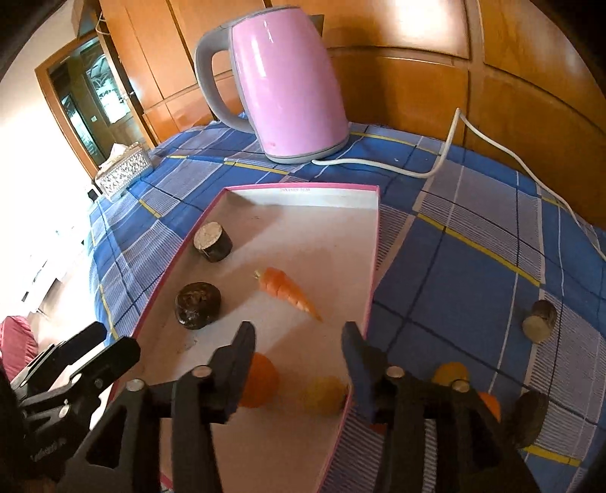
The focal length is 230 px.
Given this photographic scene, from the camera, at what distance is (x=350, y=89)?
34.7 centimetres

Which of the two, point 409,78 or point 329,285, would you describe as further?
point 409,78

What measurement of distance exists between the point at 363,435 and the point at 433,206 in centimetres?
22.9

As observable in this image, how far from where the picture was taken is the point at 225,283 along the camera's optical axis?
0.706 feet

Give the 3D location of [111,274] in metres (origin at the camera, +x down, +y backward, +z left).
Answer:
(0.016, -0.284, 0.299)

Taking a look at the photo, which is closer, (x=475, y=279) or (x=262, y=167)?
(x=475, y=279)

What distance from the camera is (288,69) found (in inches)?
8.46

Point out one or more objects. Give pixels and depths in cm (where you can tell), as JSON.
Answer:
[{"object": "small yellow fruit", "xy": [326, 394], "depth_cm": 12.0}, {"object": "tissue box", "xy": [122, 173], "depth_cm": 46.9}, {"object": "pink-rimmed tray", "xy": [298, 187], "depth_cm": 24.0}, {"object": "pink kettle", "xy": [288, 83], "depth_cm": 23.0}, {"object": "carrot", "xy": [288, 289], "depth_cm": 17.9}, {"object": "white cord", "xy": [449, 137]}]

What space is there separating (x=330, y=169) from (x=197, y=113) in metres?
0.741

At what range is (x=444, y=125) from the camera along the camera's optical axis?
0.938ft

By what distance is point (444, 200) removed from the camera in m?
0.222

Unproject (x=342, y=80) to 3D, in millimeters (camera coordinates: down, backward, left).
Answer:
(-354, -339, -86)

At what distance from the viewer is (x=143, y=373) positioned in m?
0.171

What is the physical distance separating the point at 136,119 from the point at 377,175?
2072 mm

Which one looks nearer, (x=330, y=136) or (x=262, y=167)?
(x=330, y=136)

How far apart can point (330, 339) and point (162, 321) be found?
163 mm

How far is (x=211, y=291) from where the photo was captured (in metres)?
0.190

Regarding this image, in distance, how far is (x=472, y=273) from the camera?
0.554 ft
